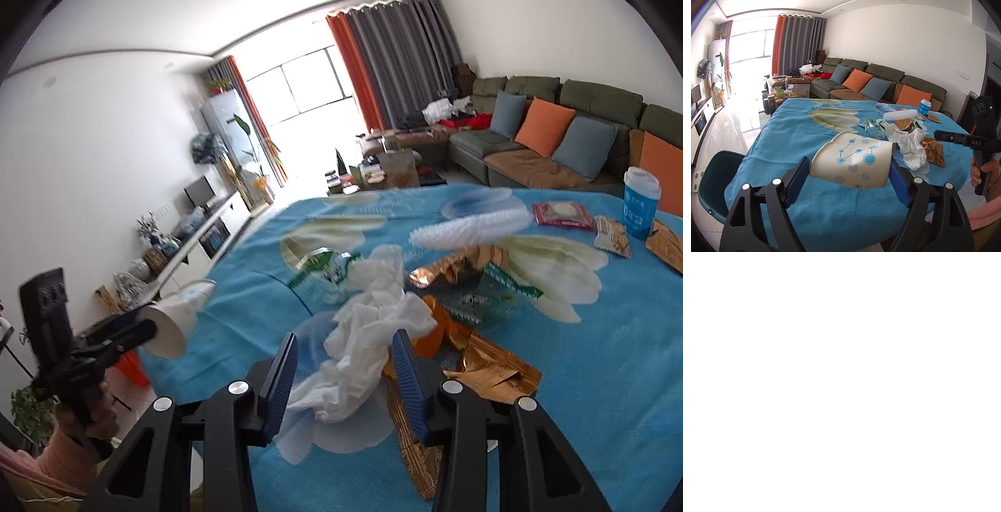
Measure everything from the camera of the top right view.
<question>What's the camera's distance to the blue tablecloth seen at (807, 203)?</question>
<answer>12.7 cm</answer>
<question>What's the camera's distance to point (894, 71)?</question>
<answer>163.4 cm</answer>
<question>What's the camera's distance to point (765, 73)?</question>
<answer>294.0 cm</answer>
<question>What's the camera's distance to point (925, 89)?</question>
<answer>129.6 cm</answer>
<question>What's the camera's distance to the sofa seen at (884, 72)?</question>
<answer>172.8 cm</answer>
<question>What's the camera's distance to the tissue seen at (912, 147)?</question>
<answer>23.2 cm</answer>
